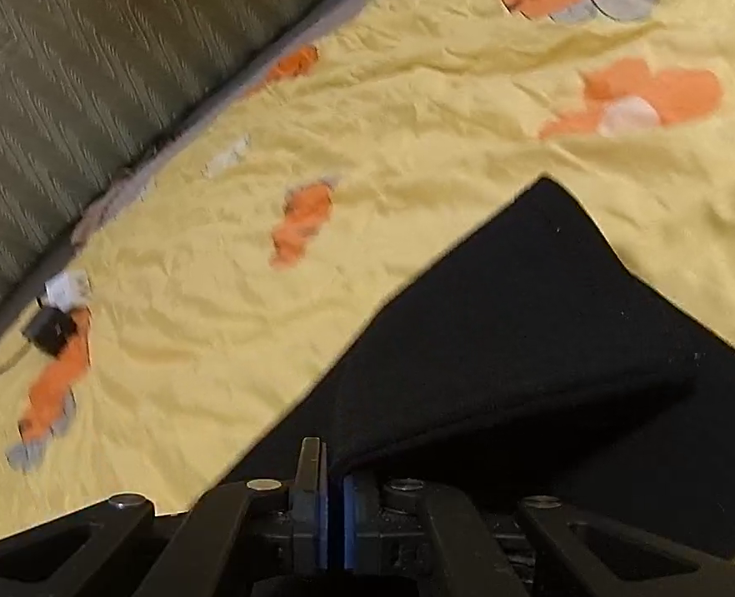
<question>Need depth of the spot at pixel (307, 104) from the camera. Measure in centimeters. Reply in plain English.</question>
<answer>Roughly 59.4 cm from the viewpoint.</answer>
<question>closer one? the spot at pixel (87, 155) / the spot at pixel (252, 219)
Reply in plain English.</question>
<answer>The spot at pixel (252, 219) is in front.</answer>
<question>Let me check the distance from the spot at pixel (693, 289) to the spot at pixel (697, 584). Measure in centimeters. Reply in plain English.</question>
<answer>About 15.6 cm.</answer>
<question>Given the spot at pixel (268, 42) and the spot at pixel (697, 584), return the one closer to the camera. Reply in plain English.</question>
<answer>I'd say the spot at pixel (697, 584).</answer>
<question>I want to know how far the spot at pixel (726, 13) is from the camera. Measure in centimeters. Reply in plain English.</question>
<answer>About 30.3 cm.</answer>
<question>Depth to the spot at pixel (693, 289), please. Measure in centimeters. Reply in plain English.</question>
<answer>Somewhere near 19.4 cm.</answer>
